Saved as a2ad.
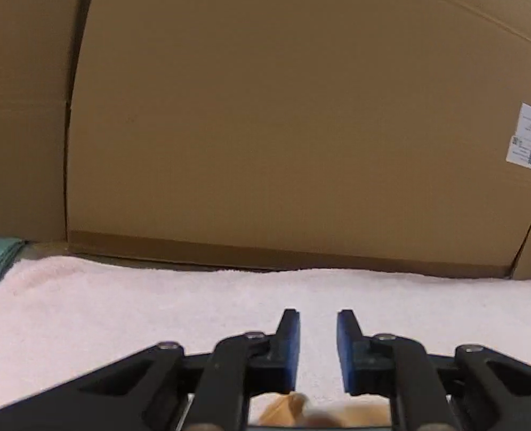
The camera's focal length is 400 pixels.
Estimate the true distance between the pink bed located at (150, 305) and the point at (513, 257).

551 millimetres

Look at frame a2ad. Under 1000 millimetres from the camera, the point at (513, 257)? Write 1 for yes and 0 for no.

1

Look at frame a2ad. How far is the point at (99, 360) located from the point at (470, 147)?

482 millimetres

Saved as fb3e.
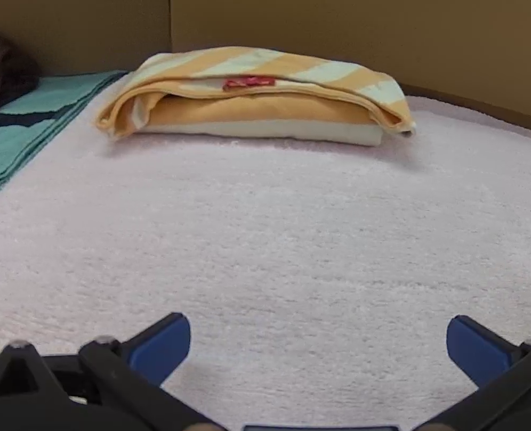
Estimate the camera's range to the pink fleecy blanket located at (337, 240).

226 millimetres

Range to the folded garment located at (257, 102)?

300 millimetres

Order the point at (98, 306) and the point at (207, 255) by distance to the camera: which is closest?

The point at (98, 306)

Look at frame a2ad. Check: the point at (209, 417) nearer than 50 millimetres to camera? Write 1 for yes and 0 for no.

0

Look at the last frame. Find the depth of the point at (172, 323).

127 millimetres

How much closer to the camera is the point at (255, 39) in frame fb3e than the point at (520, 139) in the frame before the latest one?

72 millimetres

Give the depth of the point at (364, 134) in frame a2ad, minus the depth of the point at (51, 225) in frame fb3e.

213 millimetres

